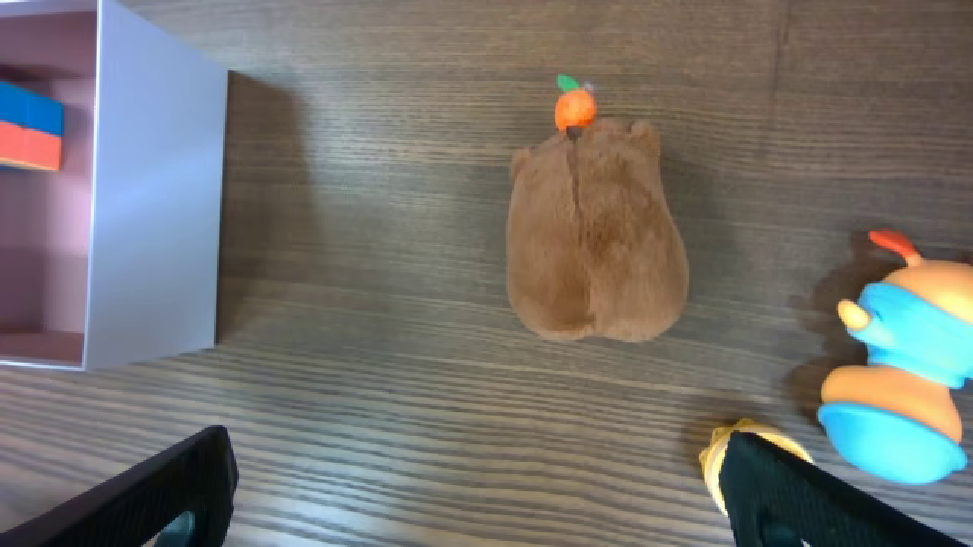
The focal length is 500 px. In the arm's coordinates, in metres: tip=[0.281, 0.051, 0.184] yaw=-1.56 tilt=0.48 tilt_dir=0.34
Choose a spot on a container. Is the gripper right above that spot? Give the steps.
Container: pixel (152, 213)
Where the gripper would land: (539, 339)
Offset right in the picture ≈ -0.213 m
Offset up in the picture ≈ 0.071 m
Picture right, in the arm's axes = (cos(yaw), sin(yaw)) = (cos(-1.56), sin(-1.56)) = (0.011, -1.000)
Picture up, in the arm's axes = (-sin(yaw), cos(yaw)) = (1.000, 0.011)
Move = offset right · picture right + offset up · picture up = -0.213 · (0.011, -1.000) + 0.071 · (1.000, 0.011) = (0.069, 0.214) m
Target = tip + move = (0.281, 0.051) + (0.069, 0.214) = (0.350, 0.265) m
Length of the move = √(0.069² + 0.214²) = 0.225 m
Lined up (within 0.02 m)? 0.225 ≥ 0.02, so no
